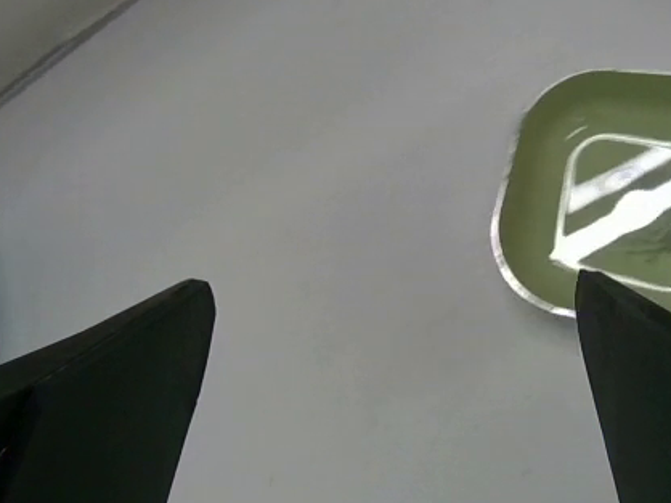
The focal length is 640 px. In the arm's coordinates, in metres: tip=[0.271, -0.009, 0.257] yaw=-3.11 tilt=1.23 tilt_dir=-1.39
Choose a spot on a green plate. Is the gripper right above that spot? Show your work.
Green plate: at (646, 179)
Going straight down, the gripper lands at: (578, 364)
Error right in the image ≈ 0.048 m
Error up in the image ≈ 0.102 m
Image right, in the arm's axes = (cos(yaw), sin(yaw)) = (cos(-3.11), sin(-3.11)) = (-1.000, -0.032)
Image up, in the arm's axes = (-sin(yaw), cos(yaw)) = (0.032, -1.000)
Move = error right * image right + error up * image up = 0.048 * (-1.000, -0.032) + 0.102 * (0.032, -1.000) = (-0.045, -0.104) m
Goal = tip + move = (0.271, -0.009) + (-0.045, -0.104) = (0.226, -0.113) m
Distance to move = sqrt((-0.045)^2 + (-0.104)^2) = 0.113 m
Lined up (within 0.02 m)? 0.113 >= 0.02, so no
